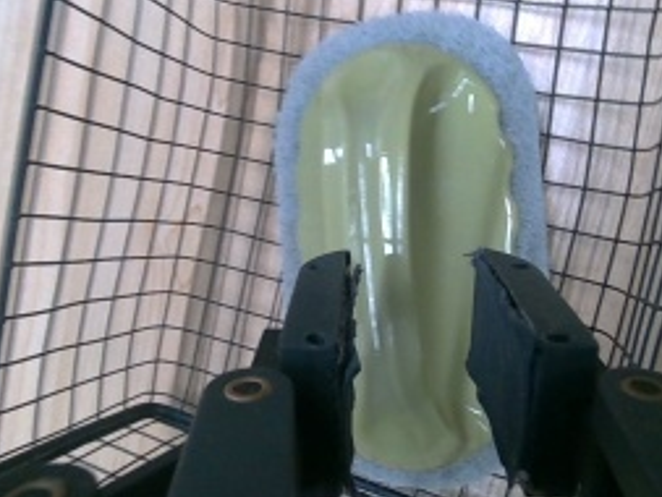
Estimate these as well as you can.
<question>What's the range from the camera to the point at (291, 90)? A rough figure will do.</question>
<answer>I'd estimate 18 cm.</answer>
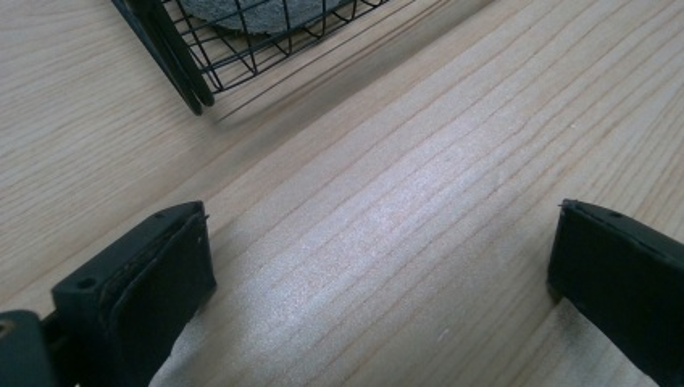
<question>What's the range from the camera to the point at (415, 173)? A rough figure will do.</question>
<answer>I'd estimate 11 cm.</answer>
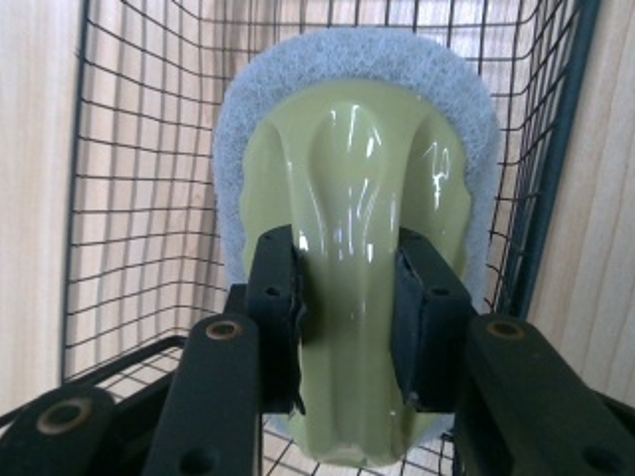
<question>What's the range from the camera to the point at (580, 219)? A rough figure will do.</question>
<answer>I'd estimate 17 cm.</answer>
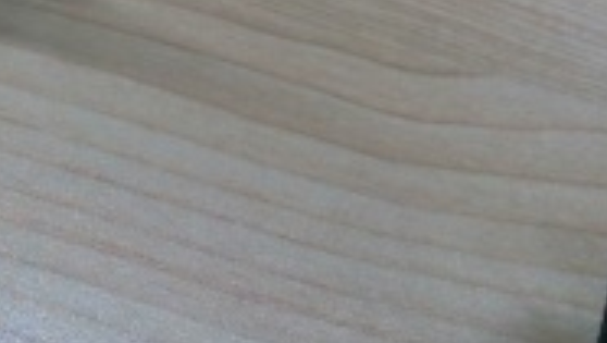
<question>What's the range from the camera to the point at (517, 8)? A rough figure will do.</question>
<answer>I'd estimate 14 cm.</answer>
